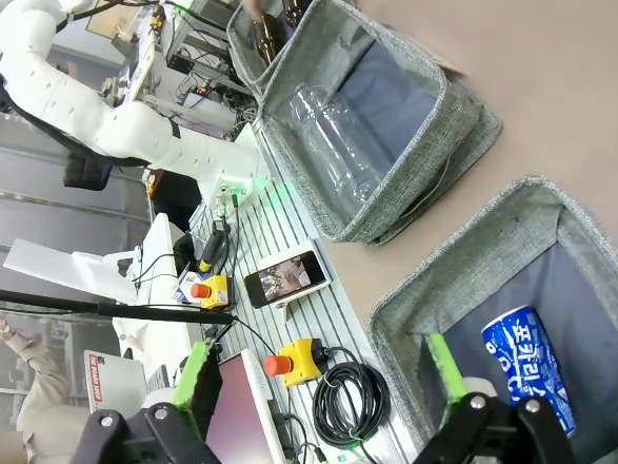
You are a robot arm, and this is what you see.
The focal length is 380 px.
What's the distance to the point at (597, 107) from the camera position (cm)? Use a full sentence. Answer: Measured from the camera, the point at (597, 107) is 28.7 cm away.
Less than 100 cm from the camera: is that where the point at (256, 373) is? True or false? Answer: True.
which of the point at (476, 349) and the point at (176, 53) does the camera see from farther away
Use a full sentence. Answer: Seen from the camera, of the point at (476, 349) and the point at (176, 53) the further one is the point at (176, 53).
